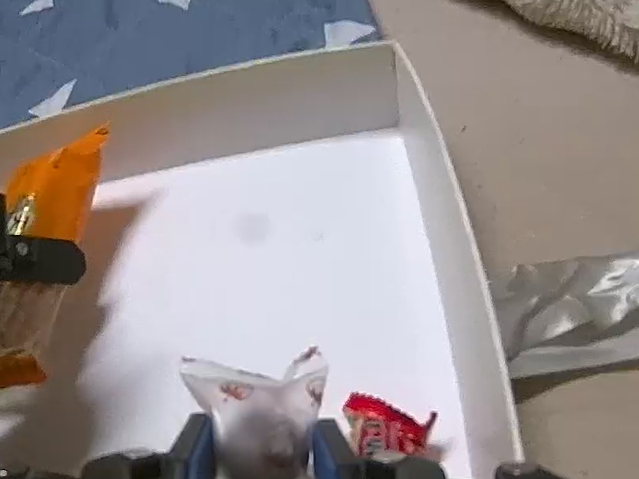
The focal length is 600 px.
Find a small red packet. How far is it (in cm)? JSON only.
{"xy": [383, 429], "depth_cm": 18.8}
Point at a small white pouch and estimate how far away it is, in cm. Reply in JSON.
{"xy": [263, 433], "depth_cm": 13.5}
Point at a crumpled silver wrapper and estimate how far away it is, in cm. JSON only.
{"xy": [603, 305], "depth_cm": 22.6}
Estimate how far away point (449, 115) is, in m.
0.320
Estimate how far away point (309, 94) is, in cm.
28.6
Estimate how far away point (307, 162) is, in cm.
29.9
